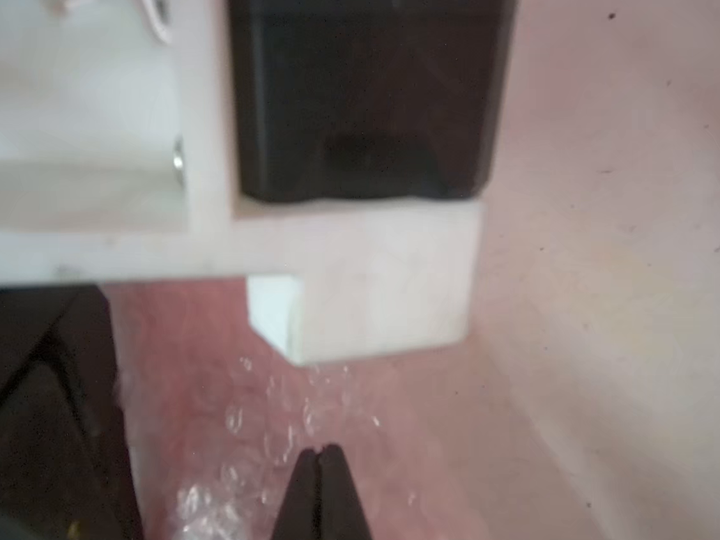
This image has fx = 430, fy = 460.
Q: What distance separates pixel (508, 439) from the camera (centimetres)?
A: 13.8 cm
Q: How far is pixel (642, 214) from where the picture was taken (centimetres)?
A: 13.7 cm
Q: Could you work out the distance between pixel (635, 397) and pixel (696, 415) (centimetres)?
A: 1.4 cm
Q: Depth estimate for pixel (635, 397), please. Report lengths in centimetres.
A: 13.0 cm
